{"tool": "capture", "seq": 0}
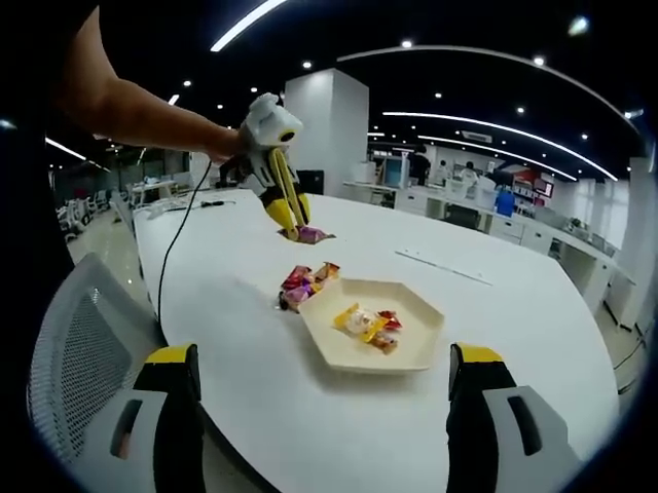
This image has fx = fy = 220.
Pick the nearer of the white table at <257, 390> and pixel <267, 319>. white table at <257, 390>
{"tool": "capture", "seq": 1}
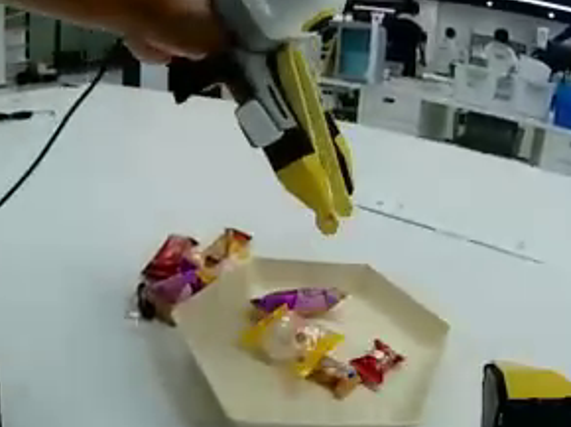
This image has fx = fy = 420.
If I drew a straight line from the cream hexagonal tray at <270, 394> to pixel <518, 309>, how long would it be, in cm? 29.1
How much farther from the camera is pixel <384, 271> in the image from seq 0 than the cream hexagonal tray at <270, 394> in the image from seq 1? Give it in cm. 21.7
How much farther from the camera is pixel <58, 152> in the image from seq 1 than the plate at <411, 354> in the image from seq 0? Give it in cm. 50.8
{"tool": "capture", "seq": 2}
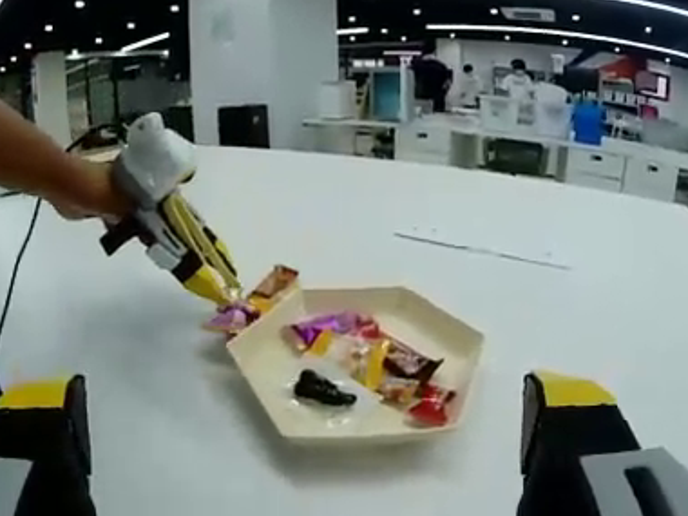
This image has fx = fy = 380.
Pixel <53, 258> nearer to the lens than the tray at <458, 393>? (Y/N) N
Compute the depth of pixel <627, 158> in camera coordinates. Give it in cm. 180.8
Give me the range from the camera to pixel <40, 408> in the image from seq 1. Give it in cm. 22.8
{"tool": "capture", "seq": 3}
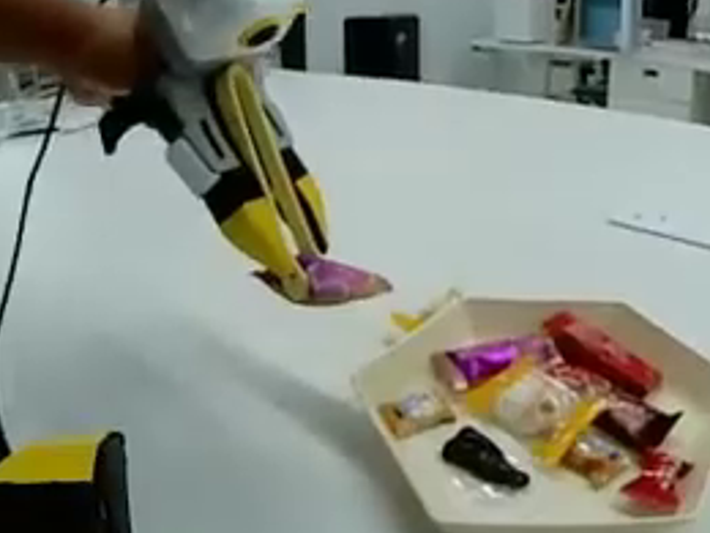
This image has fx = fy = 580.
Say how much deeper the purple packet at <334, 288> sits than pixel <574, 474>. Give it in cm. 5.7
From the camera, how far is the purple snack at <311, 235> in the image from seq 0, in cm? 30.5
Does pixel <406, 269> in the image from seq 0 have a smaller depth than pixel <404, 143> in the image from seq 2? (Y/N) Y
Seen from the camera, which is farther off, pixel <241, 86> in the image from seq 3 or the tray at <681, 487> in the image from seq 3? pixel <241, 86> in the image from seq 3
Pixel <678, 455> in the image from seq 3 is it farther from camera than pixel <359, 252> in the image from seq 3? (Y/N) N
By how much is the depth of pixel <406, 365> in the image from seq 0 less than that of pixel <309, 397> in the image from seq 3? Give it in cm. 12.6
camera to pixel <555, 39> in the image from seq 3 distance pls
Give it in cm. 254.7
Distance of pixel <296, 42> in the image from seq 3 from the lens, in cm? 389.9
